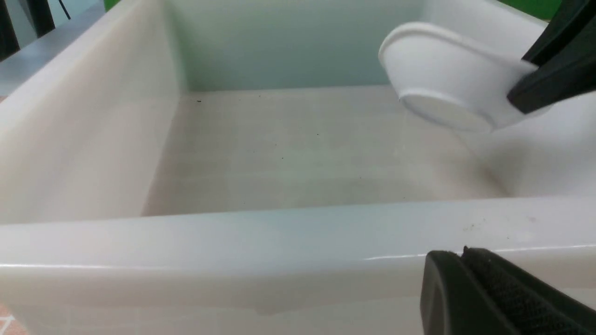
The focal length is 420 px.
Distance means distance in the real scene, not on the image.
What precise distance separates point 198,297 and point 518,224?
0.111 meters

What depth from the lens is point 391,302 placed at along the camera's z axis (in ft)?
0.478

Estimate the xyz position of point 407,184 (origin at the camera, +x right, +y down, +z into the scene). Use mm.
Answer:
(104, 11, 406)

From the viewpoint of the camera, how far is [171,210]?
37.3 cm

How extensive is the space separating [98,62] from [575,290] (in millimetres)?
319

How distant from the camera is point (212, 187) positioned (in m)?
0.400

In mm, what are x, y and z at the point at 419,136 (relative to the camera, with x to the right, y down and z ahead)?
(137, -42, 483)

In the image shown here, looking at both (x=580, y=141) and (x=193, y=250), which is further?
(x=580, y=141)

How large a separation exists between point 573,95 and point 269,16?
0.385m

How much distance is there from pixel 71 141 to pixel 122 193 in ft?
0.268

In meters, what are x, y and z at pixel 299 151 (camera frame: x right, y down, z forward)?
(-0.001, -0.023, 0.456)

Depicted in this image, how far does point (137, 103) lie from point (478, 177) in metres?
0.332

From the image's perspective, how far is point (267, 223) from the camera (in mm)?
145

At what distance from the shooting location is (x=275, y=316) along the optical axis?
5.80 inches

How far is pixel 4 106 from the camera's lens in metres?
0.218

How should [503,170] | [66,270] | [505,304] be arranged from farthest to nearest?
1. [503,170]
2. [66,270]
3. [505,304]

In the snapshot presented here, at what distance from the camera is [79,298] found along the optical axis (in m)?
0.136

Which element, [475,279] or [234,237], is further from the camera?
[234,237]

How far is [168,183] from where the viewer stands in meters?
0.407

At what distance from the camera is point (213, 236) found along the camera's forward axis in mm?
140

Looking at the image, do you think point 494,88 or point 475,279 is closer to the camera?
point 475,279

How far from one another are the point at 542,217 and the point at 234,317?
11.3 cm

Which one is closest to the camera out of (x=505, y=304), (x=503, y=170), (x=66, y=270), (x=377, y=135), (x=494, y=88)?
(x=505, y=304)
